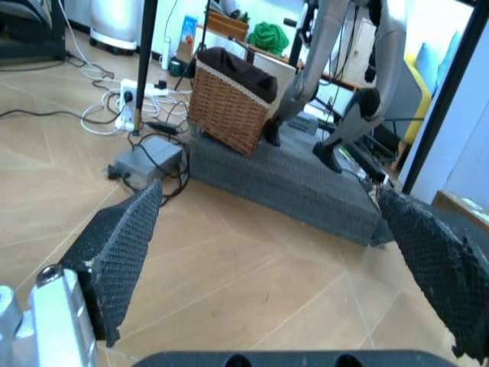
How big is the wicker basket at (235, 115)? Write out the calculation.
Actual span: about 28.4 cm
Edges: (193, 90), (260, 130)
Apparent span = sqrt((260 - 193)^2 + (130 - 90)^2) = 78 px
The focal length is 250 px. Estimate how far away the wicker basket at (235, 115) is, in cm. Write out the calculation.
Depth = focal length * actual span / apparent span = 250 * 28.4 / 78 = 91.0 cm
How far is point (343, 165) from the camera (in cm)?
129.8
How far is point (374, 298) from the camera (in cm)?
76.9
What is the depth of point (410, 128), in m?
1.901
